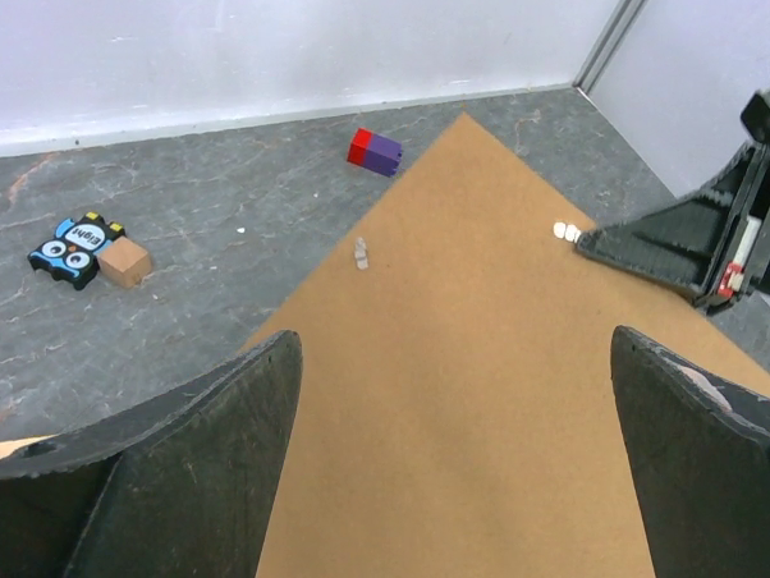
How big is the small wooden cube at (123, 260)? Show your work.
Actual size ≈ 3.9 cm
Endpoints: (109, 246), (141, 279)
Apparent size = √((141 − 109)² + (279 − 246)²) = 46 px
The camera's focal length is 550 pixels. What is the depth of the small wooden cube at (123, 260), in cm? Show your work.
Depth = focal length × actual size ÷ apparent size = 550 × 3.9 ÷ 46 = 46.6 cm
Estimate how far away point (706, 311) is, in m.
0.36
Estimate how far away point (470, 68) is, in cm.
83.0
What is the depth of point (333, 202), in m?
0.65
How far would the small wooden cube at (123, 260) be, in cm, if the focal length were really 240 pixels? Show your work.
Depth = focal length × actual size ÷ apparent size = 240 × 3.9 ÷ 46 = 20.3 cm
